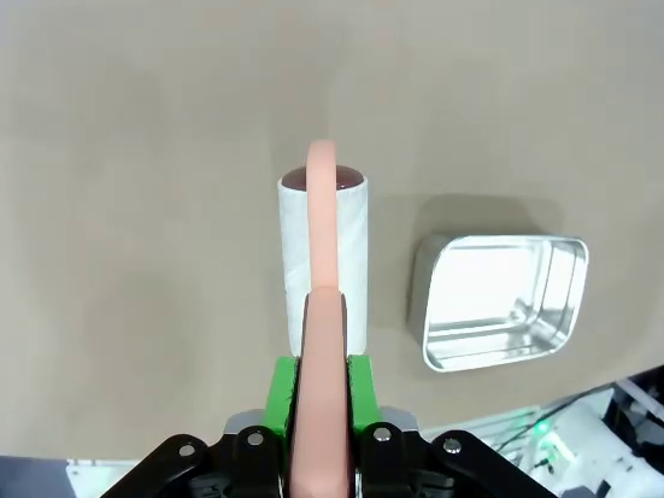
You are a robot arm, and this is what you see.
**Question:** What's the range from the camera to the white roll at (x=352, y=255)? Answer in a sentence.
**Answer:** The estimated depth of the white roll at (x=352, y=255) from the camera is 201 mm.

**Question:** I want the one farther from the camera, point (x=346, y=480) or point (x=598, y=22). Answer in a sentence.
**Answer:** Between point (x=346, y=480) and point (x=598, y=22), the greater distance from the camera belongs to point (x=598, y=22).

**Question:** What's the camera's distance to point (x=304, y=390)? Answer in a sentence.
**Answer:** From the look of it, point (x=304, y=390) is 125 mm from the camera.

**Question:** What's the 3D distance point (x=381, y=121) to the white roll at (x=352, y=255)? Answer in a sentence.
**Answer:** The real-world distance between point (x=381, y=121) and the white roll at (x=352, y=255) is approximately 197 mm.

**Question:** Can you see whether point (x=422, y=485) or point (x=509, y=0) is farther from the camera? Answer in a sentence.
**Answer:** Looking at point (x=422, y=485) and point (x=509, y=0), the one further back is point (x=509, y=0).

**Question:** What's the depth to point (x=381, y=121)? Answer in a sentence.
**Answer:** Point (x=381, y=121) is at a depth of 361 mm.

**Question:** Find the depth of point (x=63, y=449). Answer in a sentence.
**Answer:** Seen from the camera, point (x=63, y=449) lies at a depth of 366 mm.

